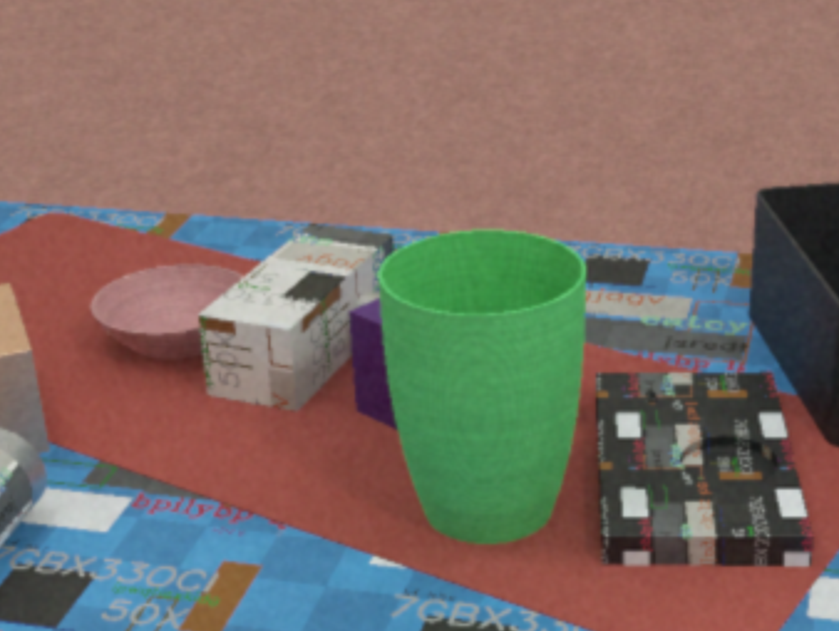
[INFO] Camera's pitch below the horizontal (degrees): 26
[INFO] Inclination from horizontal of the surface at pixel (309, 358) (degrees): 90
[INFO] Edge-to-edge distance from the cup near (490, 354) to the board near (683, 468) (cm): 1.7
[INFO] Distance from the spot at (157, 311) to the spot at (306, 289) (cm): 12.6
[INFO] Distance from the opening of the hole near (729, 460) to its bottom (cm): 0.6
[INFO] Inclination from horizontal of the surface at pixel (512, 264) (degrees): 89
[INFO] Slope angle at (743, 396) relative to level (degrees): 0
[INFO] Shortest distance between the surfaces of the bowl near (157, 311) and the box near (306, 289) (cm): 0.5
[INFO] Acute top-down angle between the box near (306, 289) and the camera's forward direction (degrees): 25
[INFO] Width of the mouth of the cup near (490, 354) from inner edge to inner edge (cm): 8.7
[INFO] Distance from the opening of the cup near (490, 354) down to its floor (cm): 12.1
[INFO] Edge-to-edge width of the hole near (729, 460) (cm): 4.6
